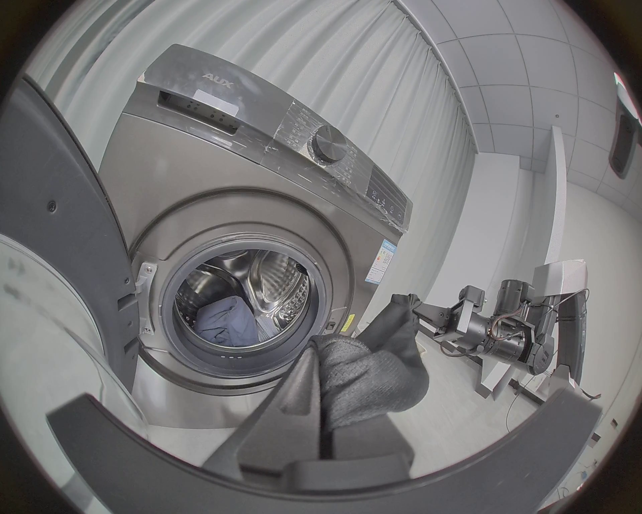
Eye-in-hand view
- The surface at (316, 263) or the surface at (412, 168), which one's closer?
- the surface at (316, 263)
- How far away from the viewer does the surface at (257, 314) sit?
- roughly 61.8 centimeters
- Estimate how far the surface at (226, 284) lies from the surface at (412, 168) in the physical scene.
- roughly 145.6 centimeters
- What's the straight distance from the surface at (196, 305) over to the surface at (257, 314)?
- roughly 22.2 centimeters
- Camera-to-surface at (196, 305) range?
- roughly 50.9 centimeters
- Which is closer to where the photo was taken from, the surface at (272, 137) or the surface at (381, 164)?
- the surface at (272, 137)
